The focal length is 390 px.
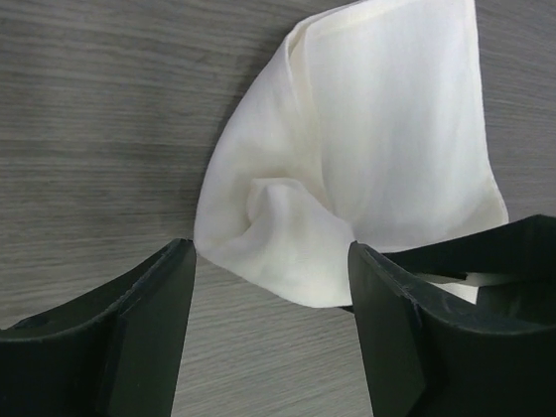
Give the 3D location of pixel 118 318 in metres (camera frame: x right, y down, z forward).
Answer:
(-0.032, 0.022, 0.079)

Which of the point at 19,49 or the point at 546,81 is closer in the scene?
the point at 19,49

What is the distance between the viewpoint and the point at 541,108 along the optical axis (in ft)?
1.122

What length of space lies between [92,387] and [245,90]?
158 mm

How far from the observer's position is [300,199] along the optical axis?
18.2 cm

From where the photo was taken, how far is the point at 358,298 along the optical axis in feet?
0.434

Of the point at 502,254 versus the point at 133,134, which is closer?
the point at 502,254

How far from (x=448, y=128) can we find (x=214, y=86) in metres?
0.179

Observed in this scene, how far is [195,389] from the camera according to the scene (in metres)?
0.208

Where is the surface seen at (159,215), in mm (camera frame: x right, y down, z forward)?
(-56, 3, 183)

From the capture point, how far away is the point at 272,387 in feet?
0.770

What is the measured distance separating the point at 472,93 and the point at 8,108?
28.6 centimetres

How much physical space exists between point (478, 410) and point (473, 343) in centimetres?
1.2

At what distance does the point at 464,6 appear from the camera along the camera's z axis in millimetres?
264

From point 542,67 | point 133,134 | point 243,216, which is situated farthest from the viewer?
point 542,67

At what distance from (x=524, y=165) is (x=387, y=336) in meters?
0.316

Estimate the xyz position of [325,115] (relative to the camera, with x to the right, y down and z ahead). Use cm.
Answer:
(2.7, -5.3, 22.2)

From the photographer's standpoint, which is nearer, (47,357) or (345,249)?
(47,357)

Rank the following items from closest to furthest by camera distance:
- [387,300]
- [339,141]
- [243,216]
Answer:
1. [387,300]
2. [243,216]
3. [339,141]

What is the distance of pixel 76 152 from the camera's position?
0.162 m

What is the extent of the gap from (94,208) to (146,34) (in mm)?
79

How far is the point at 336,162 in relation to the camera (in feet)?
0.759

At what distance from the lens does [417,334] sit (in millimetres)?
79
